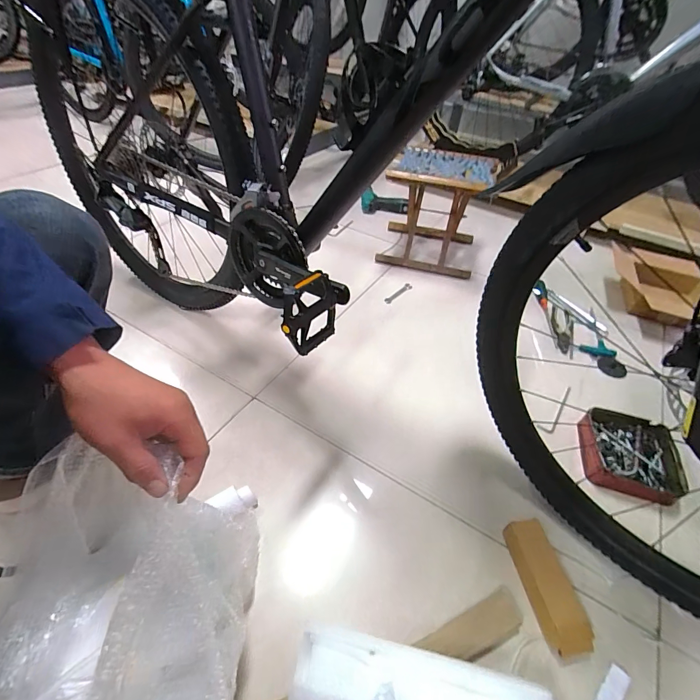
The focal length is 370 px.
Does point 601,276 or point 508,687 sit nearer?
point 508,687

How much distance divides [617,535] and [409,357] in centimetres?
51.0

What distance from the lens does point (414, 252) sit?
1.272m

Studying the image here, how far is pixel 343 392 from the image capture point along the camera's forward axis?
0.848m

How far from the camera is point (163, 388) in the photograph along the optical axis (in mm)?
343

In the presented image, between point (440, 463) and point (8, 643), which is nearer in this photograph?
point (8, 643)

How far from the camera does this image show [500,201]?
137.9 cm

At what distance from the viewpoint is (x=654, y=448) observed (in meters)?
0.734

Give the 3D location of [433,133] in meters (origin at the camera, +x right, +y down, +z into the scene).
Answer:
(0.338, -0.876, 1.510)

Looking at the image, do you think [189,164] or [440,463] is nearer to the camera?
[440,463]

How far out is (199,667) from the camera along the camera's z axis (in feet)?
1.261

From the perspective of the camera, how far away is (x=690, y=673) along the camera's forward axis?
20.21 inches

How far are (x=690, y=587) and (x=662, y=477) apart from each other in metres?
0.214

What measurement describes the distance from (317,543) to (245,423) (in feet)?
0.891

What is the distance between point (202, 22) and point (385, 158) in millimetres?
334

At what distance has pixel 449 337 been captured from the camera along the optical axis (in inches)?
37.25

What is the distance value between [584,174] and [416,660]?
1.926ft

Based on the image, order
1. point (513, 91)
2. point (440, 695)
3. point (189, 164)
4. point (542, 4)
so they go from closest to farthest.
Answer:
point (440, 695), point (189, 164), point (542, 4), point (513, 91)

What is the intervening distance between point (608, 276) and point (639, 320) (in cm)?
23.4

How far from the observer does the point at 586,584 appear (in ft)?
1.927

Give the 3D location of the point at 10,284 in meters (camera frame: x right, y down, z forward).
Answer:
(-0.272, -0.053, 0.302)

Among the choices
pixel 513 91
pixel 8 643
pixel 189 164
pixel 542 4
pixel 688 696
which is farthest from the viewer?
pixel 513 91

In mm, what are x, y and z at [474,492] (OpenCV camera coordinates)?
(218, 250, 657)
